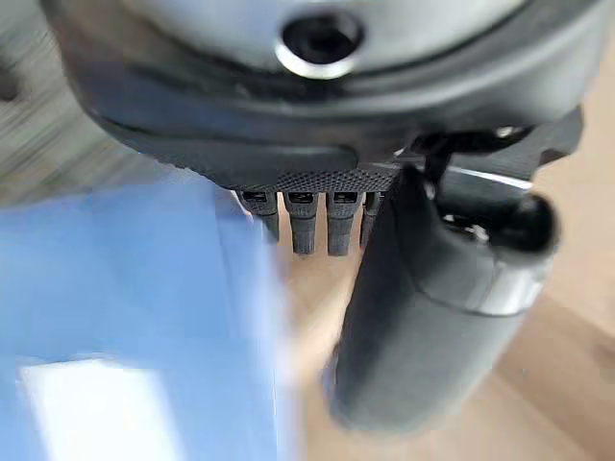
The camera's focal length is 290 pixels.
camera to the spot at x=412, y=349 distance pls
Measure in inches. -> approximately 2.5 in
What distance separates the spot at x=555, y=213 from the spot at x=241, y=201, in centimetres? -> approximately 10.2 cm
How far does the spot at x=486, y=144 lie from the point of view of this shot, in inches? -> approximately 2.1 in
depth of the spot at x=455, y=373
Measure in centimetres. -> approximately 6.4 cm
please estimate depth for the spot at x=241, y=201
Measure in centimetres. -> approximately 12.0 cm
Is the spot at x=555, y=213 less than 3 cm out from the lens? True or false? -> false
